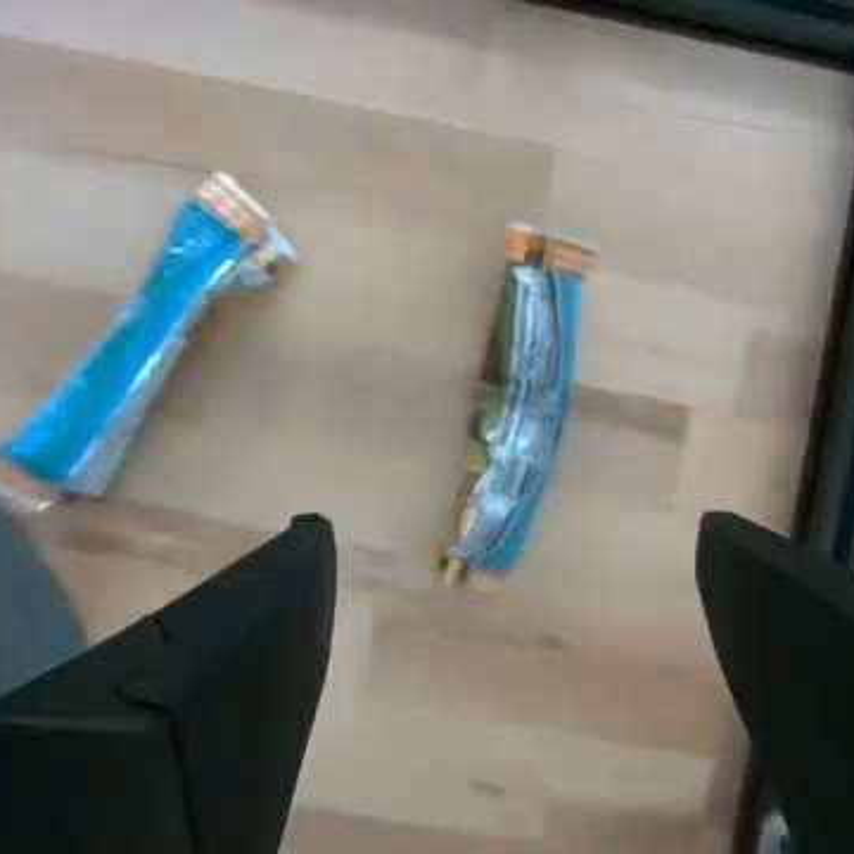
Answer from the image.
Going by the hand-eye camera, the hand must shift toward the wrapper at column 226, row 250 up.
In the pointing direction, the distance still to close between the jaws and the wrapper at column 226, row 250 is eighteen centimetres.
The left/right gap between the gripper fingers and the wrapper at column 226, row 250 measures nine centimetres left.
